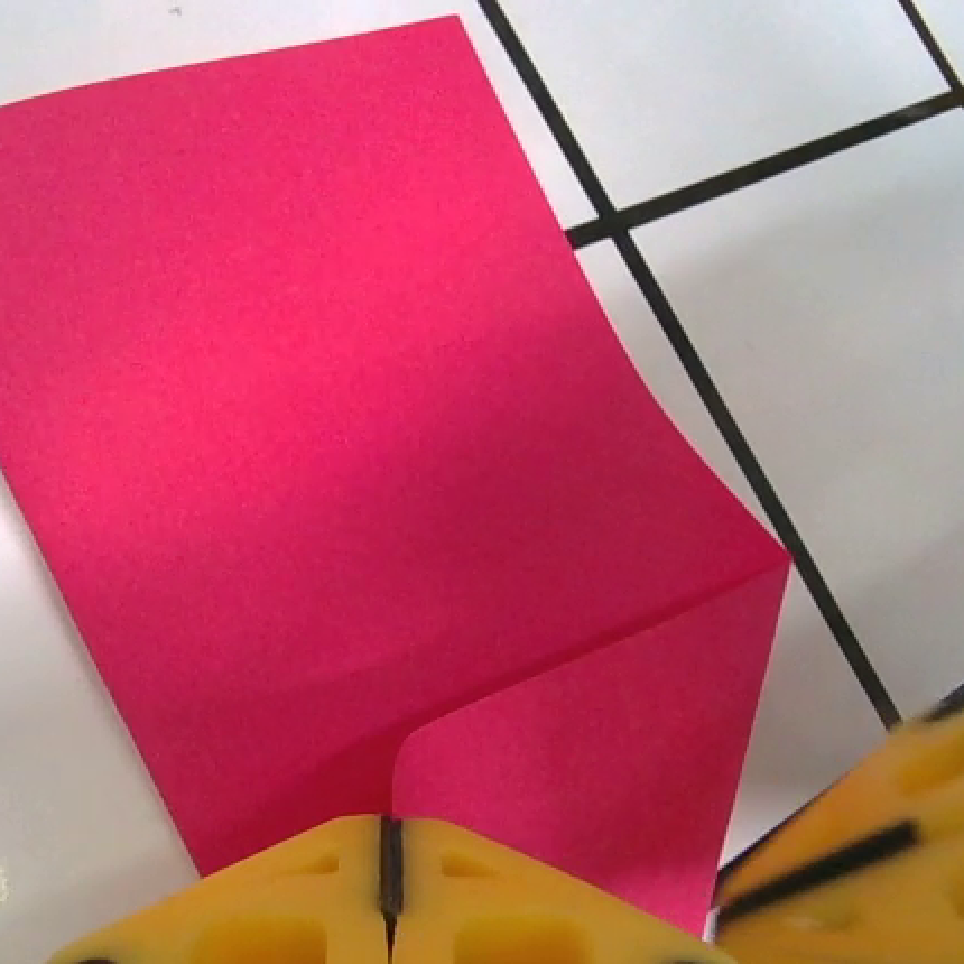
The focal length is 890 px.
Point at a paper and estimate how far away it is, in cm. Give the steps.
Pixel: (350, 480)
Edge pixels: (177, 69), (561, 862)
Apparent span = √((561 - 177)² + (862 - 69)²) = 881 px
Physical span ≈ 13.1 cm
Distance = focal length × physical span / apparent span = 890 × 13.1 / 881 = 13.2 cm
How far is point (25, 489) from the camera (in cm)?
11.6
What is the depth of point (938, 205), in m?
0.18
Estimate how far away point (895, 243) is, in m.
0.17
